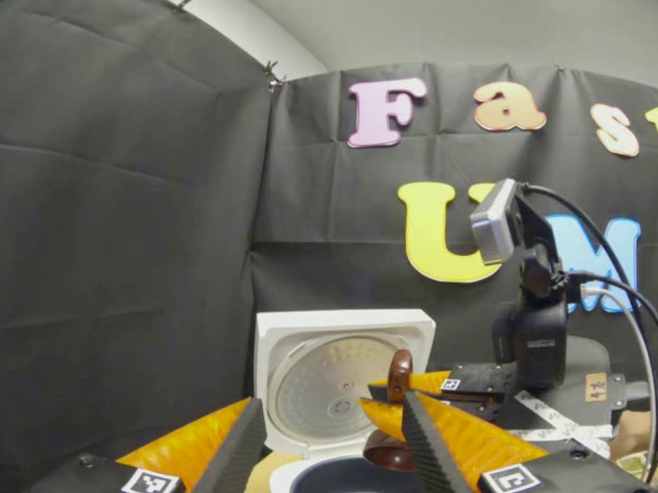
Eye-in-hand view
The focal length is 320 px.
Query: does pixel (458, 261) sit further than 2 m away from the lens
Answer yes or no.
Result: no
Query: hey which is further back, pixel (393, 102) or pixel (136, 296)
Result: pixel (393, 102)
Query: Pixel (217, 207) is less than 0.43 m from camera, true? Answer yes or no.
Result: no
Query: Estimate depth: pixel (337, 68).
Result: roughly 2.387 m
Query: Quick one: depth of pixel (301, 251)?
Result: roughly 1.050 m
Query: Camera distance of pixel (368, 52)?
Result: roughly 2.107 m
